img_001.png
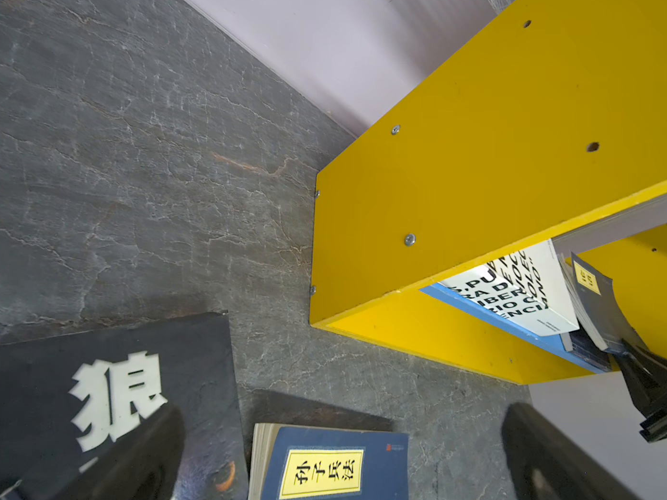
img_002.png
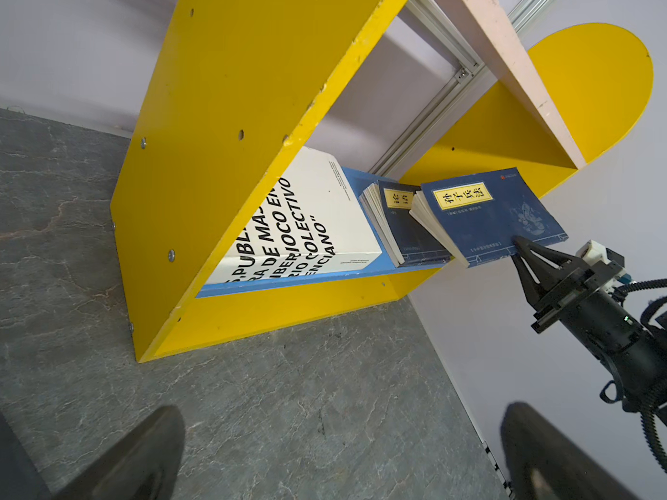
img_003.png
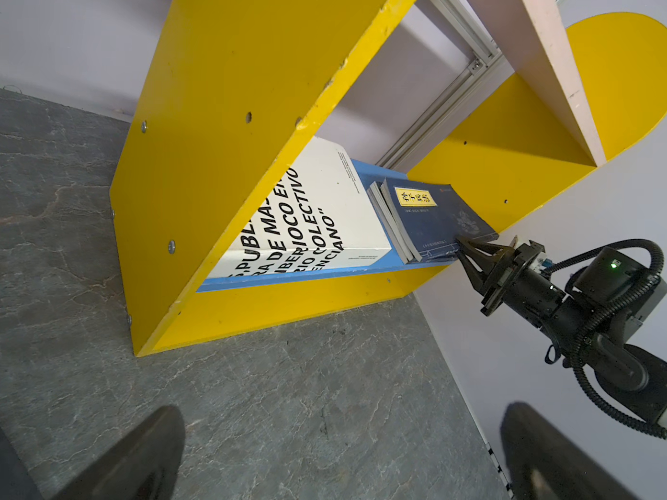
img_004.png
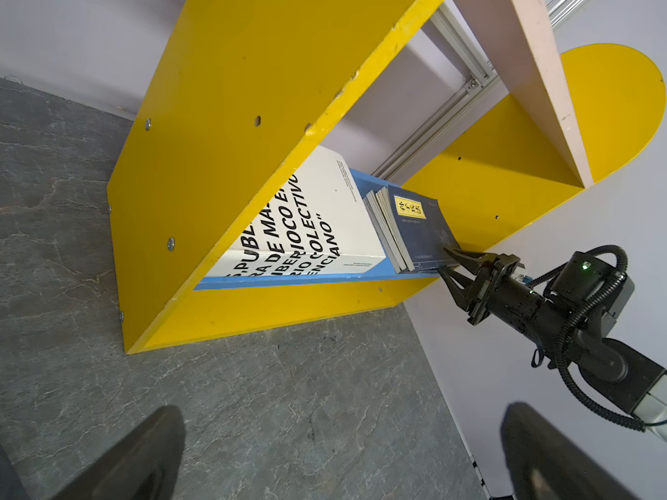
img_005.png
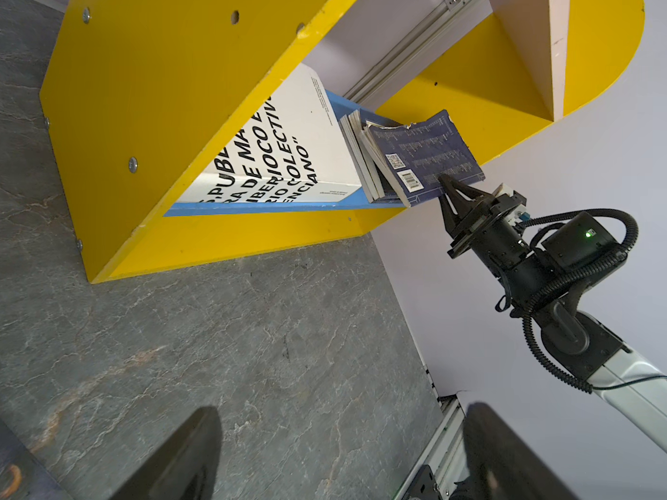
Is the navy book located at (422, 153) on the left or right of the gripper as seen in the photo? Right.
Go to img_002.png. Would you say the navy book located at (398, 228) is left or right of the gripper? Right.
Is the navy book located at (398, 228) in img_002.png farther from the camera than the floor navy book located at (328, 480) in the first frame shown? Yes.
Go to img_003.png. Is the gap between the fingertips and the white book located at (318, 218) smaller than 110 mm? No.
